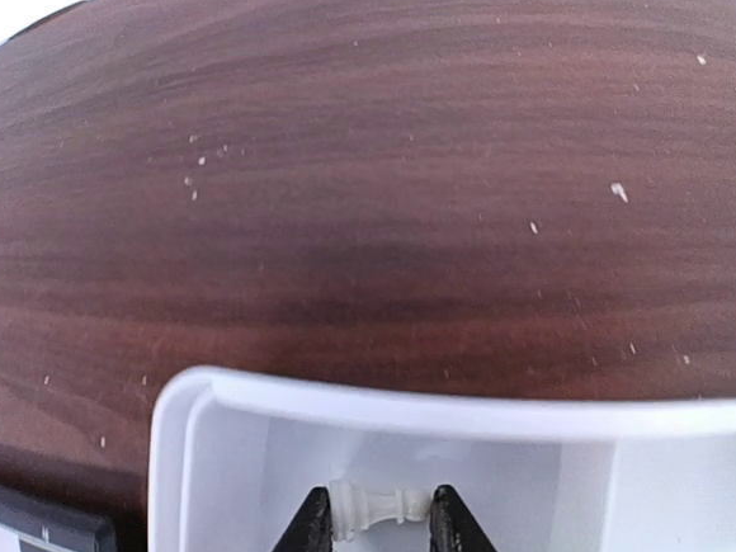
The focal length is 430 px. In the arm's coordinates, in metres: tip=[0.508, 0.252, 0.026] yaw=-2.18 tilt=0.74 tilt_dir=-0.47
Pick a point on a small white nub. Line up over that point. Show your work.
Small white nub: pixel (357, 508)
Going straight down, the gripper lands at: (386, 500)
Error right in the picture ≈ -0.007 m
Error up in the picture ≈ -0.002 m
Picture right, in the arm's axes = (cos(yaw), sin(yaw)) = (cos(-2.18), sin(-2.18)) = (-0.572, -0.820)
Picture up, in the arm's axes = (-sin(yaw), cos(yaw)) = (0.820, -0.572)
Move = error right × picture right + error up × picture up = -0.007 × (-0.572, -0.820) + (-0.002) × (0.820, -0.572) = (0.002, 0.007) m
New position = tip + move = (0.508, 0.252) + (0.002, 0.007) = (0.510, 0.259) m
Distance to move = √(0.002² + 0.007²) = 0.007 m
Already lined up (within 0.02 m)? 0.007 < 0.02, so yes
